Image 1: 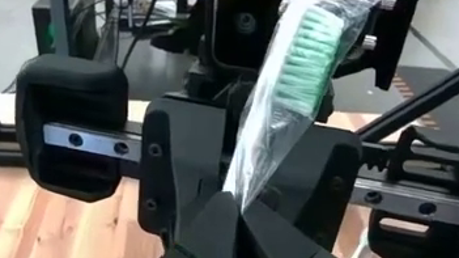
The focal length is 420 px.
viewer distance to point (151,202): 168 mm
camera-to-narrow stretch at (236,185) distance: 105 mm
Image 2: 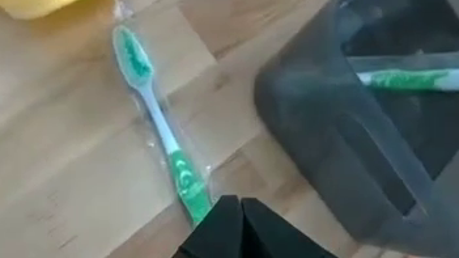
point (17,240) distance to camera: 175 mm
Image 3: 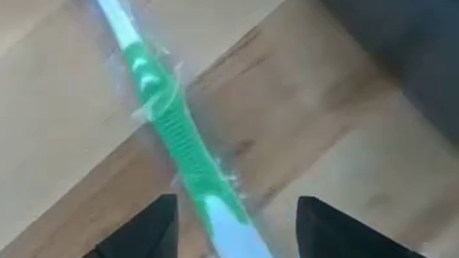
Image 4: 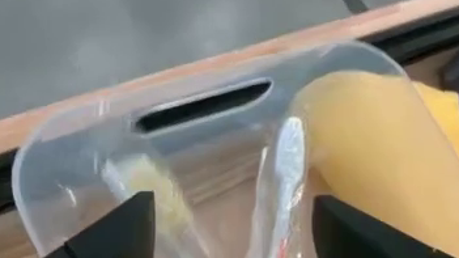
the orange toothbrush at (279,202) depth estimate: 174 mm
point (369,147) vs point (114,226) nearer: point (114,226)
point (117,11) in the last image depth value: 1335 mm
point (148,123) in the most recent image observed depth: 142 mm
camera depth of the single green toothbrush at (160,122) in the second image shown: 211 mm
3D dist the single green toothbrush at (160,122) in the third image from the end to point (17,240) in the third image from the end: 85 mm
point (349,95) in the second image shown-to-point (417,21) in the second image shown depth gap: 122 mm
